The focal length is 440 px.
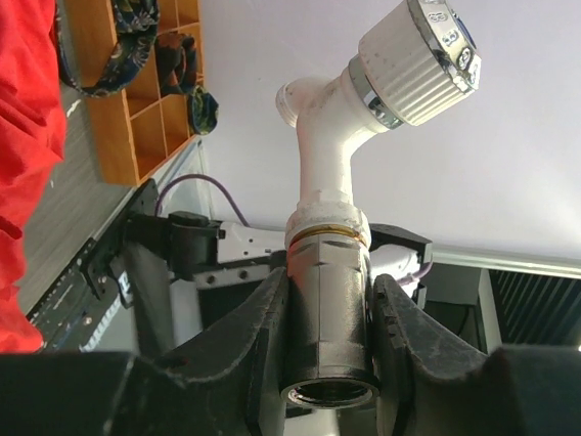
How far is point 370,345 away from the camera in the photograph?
0.11 metres

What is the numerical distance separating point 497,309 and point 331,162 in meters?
4.83

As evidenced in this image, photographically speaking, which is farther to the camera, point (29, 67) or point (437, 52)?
point (29, 67)

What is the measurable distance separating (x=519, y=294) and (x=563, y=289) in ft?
2.47

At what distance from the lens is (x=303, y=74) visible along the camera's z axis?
0.78m

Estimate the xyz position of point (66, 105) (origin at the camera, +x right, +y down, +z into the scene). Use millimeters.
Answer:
(-244, -123, 514)

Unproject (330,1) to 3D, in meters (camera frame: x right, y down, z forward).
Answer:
(0.065, -0.338, 0.692)

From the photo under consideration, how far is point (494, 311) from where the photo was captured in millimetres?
4365

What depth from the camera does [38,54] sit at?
1.402ft

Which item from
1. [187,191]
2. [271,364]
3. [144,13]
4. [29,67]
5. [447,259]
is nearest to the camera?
[271,364]

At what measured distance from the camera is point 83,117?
54.1cm

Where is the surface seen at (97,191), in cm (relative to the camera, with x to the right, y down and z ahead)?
(-24.2, -3.3, 58.7)

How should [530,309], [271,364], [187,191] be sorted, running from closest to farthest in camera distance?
[271,364]
[187,191]
[530,309]

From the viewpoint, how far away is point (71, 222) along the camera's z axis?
21.37 inches

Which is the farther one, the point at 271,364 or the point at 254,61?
the point at 254,61

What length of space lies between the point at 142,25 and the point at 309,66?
0.31 meters

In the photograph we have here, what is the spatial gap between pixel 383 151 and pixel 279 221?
0.29m

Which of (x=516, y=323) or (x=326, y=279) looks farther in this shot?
(x=516, y=323)

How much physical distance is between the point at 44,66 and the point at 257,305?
1.401 ft

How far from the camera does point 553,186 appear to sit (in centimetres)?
82.2

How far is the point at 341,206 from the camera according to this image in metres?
0.14

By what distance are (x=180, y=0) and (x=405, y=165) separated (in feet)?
1.58

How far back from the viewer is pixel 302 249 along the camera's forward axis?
0.435ft
